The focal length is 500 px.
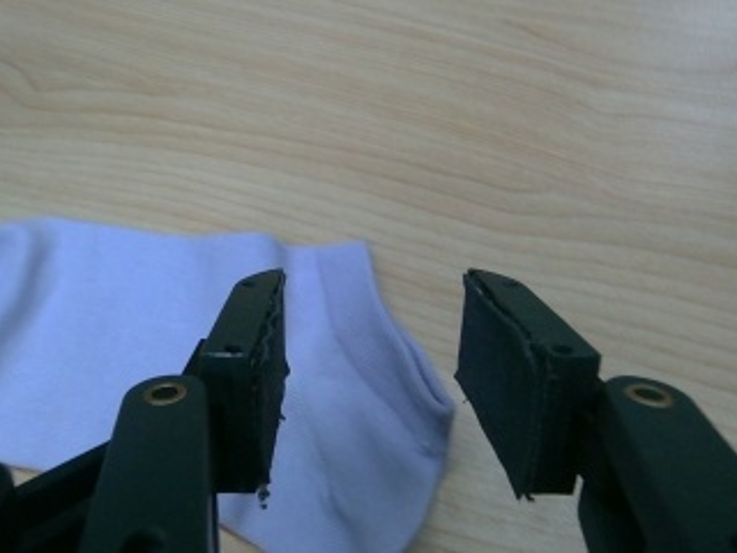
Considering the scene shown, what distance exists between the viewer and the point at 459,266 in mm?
166

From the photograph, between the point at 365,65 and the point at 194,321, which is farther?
the point at 365,65

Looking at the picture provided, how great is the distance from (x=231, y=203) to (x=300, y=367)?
0.226 feet

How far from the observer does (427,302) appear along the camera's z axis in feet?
0.522

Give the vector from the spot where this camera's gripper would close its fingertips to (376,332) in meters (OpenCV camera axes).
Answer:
(0.002, 0.010, 0.031)

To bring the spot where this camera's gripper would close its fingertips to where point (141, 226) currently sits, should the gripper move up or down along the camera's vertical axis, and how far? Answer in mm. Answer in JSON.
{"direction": "up", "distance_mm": 24}

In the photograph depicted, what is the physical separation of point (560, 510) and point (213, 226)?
0.447 feet

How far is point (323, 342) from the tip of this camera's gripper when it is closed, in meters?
0.042

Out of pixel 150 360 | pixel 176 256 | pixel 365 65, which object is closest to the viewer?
pixel 150 360

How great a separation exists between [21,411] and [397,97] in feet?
0.568

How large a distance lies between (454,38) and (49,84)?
18.4 centimetres

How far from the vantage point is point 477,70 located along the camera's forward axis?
215 mm

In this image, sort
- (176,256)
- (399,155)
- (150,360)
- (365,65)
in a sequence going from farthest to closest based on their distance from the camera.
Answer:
(365,65)
(399,155)
(176,256)
(150,360)

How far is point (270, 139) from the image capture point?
0.195m

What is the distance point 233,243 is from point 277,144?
49mm

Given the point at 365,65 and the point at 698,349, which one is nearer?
the point at 698,349

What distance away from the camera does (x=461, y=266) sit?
0.166 metres

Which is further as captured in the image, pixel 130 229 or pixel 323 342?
pixel 130 229

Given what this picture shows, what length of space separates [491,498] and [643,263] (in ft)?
0.296

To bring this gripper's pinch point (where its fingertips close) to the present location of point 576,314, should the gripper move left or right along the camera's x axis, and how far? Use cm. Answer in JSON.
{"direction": "right", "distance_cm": 6.3}

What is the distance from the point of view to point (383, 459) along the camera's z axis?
0.427 ft

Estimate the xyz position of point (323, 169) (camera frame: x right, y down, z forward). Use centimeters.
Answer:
(-1.7, -4.0, 18.7)

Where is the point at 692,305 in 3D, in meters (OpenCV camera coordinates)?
(0.098, 0.009, 0.159)

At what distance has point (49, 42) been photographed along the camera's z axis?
0.230 m

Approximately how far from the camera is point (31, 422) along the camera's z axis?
0.135 m

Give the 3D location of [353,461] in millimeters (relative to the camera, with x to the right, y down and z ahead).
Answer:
(-4, 48, 130)

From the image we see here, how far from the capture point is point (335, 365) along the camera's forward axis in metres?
0.144
